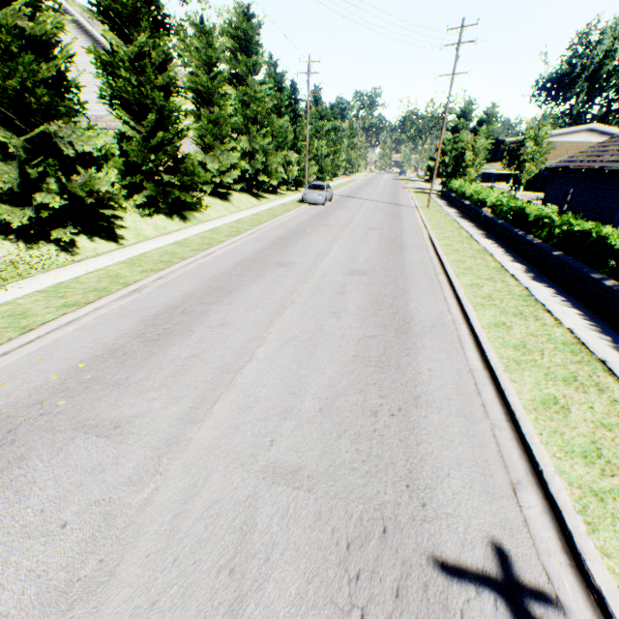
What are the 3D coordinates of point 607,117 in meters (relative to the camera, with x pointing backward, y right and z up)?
(-63.66, 61.37, 39.49)

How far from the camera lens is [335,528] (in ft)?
10.5

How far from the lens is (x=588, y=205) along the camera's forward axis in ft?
46.1

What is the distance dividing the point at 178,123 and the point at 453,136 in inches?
2292

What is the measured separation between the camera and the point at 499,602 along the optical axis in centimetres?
270

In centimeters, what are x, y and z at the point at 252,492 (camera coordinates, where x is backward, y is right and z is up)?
(-350, -64, -207)

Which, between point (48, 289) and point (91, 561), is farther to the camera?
point (48, 289)

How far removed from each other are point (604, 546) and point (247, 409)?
423cm

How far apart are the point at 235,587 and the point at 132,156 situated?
604 inches

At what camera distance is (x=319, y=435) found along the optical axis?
4.25 meters

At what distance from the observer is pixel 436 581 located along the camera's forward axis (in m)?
2.82

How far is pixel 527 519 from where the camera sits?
3346mm

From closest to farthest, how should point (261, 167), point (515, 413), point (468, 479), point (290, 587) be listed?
point (290, 587), point (468, 479), point (515, 413), point (261, 167)

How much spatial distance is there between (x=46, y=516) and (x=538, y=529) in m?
5.12

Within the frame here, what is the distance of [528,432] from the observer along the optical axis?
4.29 metres

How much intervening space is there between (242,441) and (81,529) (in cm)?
178

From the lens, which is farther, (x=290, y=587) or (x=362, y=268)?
(x=362, y=268)

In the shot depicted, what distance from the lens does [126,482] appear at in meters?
3.56

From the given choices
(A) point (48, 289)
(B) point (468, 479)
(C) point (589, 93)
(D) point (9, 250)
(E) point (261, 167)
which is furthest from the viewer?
(C) point (589, 93)

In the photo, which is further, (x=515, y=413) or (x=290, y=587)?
(x=515, y=413)

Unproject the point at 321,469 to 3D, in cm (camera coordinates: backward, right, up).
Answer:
(-379, 15, -196)

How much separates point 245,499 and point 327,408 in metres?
1.73

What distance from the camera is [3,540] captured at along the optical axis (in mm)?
2990
